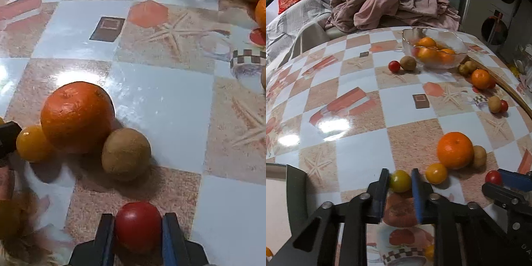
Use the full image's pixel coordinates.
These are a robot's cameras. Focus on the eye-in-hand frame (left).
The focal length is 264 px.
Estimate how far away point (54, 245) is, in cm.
13.1
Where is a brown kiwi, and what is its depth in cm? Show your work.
Position in the image: (125, 154)
Edges: (118, 181), (135, 130)
Size in the image = sqrt((135 - 118)^2 + (181 - 130)^2) = 54 px
Real size: about 2.6 cm
Depth = focal length * real size / size in the image = 264 * 2.6 / 54 = 12.7 cm
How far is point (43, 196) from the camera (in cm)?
14.1
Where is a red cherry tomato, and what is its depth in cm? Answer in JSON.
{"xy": [138, 227], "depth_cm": 11.2}
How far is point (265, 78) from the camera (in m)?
0.135
